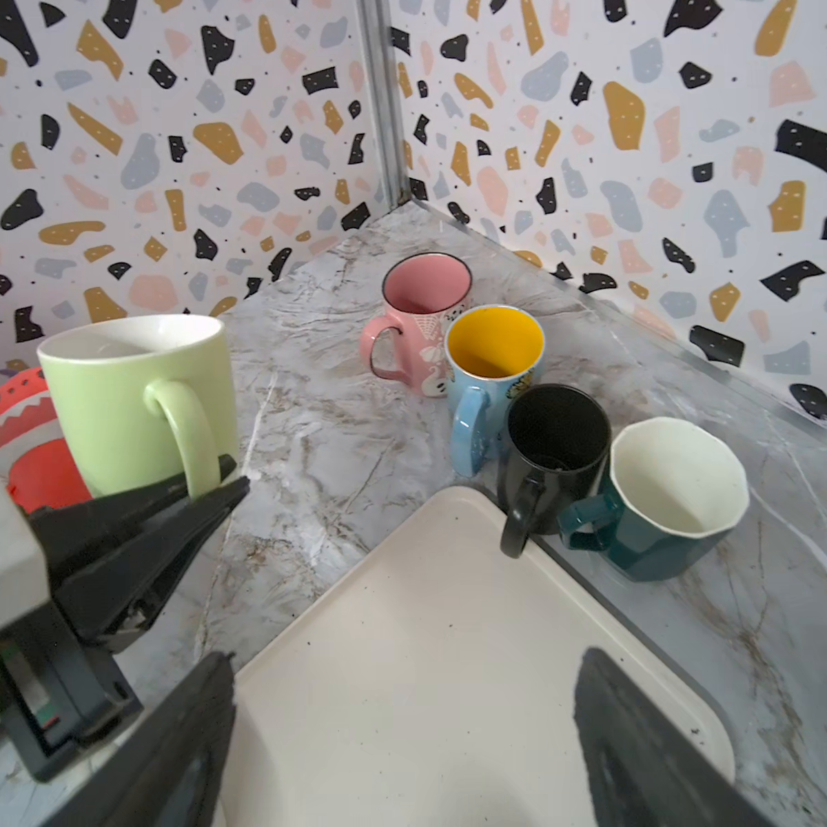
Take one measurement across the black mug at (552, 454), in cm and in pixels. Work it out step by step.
Actual size ≈ 11.7 cm
Opposite edges: (538, 532), (566, 386)
Apparent size = √((566 − 538)² + (532 − 386)²) = 149 px
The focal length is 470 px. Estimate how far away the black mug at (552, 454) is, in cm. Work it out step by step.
Distance = focal length × actual size ÷ apparent size = 470 × 11.7 ÷ 149 = 36.9 cm
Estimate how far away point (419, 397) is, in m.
0.516
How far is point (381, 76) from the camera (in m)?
0.662
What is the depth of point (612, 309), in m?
0.577
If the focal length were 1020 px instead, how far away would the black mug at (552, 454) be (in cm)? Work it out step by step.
Distance = focal length × actual size ÷ apparent size = 1020 × 11.7 ÷ 149 = 80.1 cm
